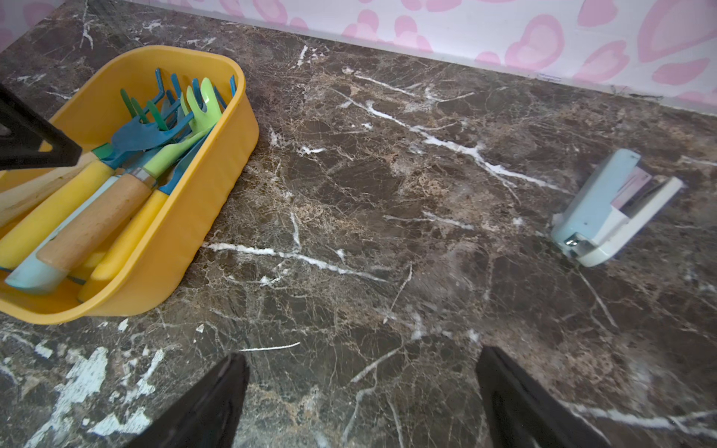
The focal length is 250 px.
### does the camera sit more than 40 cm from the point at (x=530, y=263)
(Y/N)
N

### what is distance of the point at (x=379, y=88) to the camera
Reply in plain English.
The range from the camera to the point at (x=379, y=88) is 31.1 cm.

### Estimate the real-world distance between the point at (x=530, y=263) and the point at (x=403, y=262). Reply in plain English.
Between the point at (x=530, y=263) and the point at (x=403, y=262), the distance is 10.9 cm.

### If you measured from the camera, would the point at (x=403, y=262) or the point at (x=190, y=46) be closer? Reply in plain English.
Comparing the point at (x=403, y=262) with the point at (x=190, y=46), the nearer to the camera is the point at (x=403, y=262).

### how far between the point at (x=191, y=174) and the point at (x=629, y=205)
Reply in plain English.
The vector from the point at (x=191, y=174) to the point at (x=629, y=205) has a length of 35.3 cm.

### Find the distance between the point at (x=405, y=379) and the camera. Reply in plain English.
From the viewpoint of this photo, the point at (x=405, y=379) is 19.0 cm away.

